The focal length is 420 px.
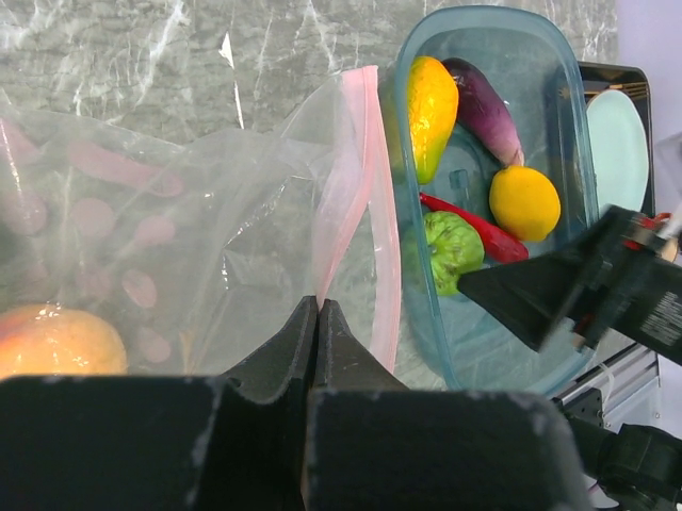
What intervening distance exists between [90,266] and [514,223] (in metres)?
0.389

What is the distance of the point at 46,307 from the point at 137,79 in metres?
0.164

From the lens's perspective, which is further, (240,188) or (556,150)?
(556,150)

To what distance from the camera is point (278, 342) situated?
0.330 ft

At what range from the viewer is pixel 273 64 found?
0.338m

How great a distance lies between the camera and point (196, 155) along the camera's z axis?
0.309 metres

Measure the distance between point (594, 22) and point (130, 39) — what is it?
60.8cm

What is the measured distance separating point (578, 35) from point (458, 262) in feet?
1.409

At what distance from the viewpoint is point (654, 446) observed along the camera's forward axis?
44.3 centimetres

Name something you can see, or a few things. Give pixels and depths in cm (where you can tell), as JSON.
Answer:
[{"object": "orange", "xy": [53, 341], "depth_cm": 21.5}, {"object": "pink zipper", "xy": [357, 192]}, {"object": "zip-top bag", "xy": [161, 213], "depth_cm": 29.8}]

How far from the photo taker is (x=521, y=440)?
1.20 inches

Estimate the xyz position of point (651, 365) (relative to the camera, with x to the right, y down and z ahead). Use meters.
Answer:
(0.528, 0.182, 0.697)

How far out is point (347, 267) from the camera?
38.1 centimetres

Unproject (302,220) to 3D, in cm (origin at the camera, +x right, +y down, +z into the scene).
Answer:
(-3.1, -3.1, 35.1)

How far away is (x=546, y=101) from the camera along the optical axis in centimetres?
51.5

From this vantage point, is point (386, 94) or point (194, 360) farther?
point (386, 94)

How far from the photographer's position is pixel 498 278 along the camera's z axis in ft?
0.969

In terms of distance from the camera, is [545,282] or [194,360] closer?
[545,282]
